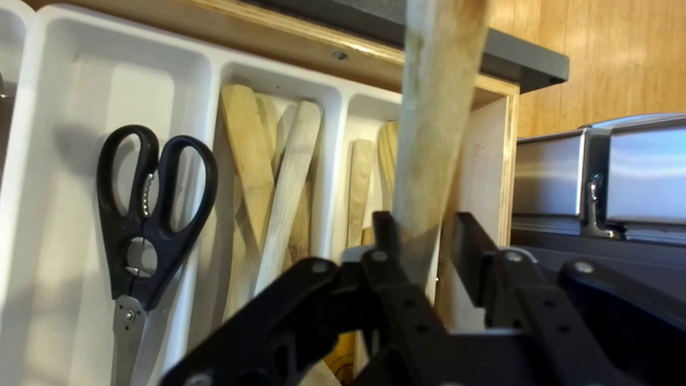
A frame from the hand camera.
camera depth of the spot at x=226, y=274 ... 28.4 cm
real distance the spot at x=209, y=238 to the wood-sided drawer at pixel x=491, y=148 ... 22.5 cm
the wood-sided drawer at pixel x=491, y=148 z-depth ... 32.7 cm
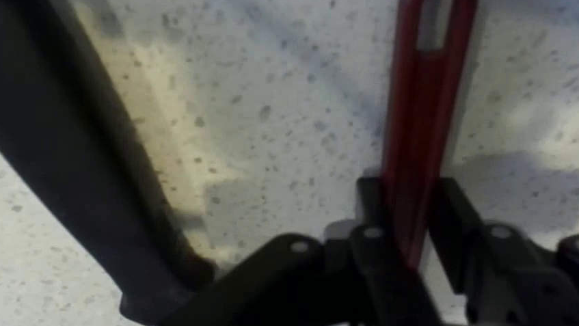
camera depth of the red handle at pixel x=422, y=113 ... 14.3 cm
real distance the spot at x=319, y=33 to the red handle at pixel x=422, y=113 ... 3.7 cm
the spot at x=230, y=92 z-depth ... 14.4 cm
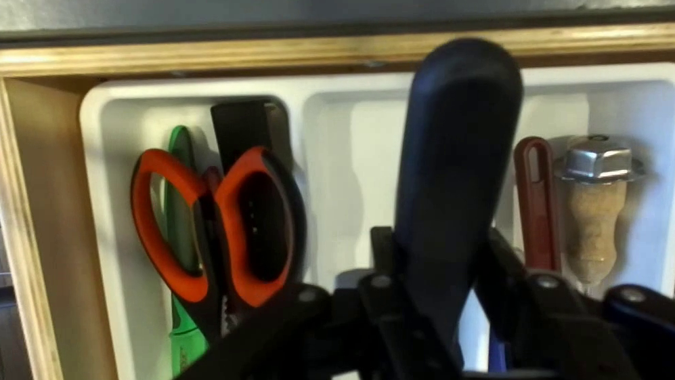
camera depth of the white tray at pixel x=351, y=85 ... 22.8 cm
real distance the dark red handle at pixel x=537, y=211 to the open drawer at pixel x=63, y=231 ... 22.9 cm
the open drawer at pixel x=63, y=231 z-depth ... 21.6 cm
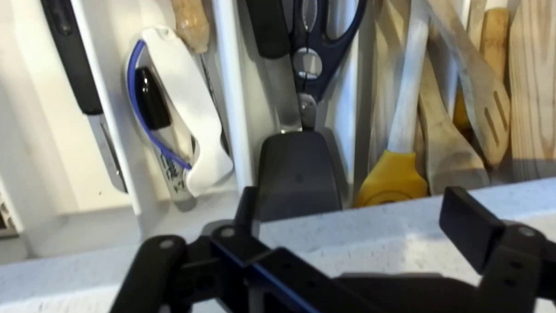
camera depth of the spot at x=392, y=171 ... 28.7 cm
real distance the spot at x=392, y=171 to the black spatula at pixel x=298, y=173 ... 8.1 cm
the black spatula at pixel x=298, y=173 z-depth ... 29.9 cm
